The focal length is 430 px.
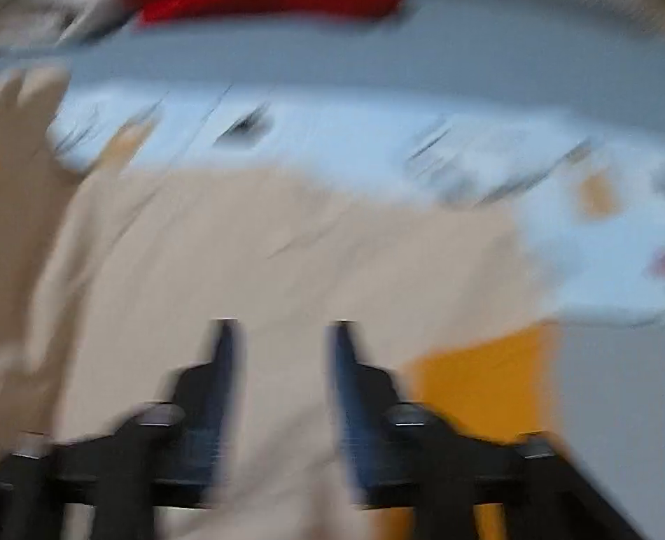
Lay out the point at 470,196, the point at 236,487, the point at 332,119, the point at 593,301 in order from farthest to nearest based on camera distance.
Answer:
the point at 332,119 > the point at 470,196 > the point at 593,301 > the point at 236,487

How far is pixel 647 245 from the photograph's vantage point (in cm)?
41.0

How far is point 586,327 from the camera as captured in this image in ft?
1.166

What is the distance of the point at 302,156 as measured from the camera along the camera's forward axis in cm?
49.7

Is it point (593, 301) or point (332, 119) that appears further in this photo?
point (332, 119)

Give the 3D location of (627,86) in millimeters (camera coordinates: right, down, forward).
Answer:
(576, -320, 627)

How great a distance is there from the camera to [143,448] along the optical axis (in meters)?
0.068

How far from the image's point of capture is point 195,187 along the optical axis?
15.51 inches

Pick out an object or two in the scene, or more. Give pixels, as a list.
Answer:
- beige garment [279, 248]

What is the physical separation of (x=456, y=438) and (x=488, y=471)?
0.034 feet

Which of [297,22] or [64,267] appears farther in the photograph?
[297,22]

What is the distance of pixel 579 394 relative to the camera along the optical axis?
31.9cm

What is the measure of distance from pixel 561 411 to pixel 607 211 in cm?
26.1

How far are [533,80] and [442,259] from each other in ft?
1.480

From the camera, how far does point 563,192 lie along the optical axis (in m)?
0.458

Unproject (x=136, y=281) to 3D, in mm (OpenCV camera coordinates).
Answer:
(-159, 12, 328)

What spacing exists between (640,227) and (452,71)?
0.380 meters

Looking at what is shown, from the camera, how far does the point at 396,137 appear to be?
0.518 meters
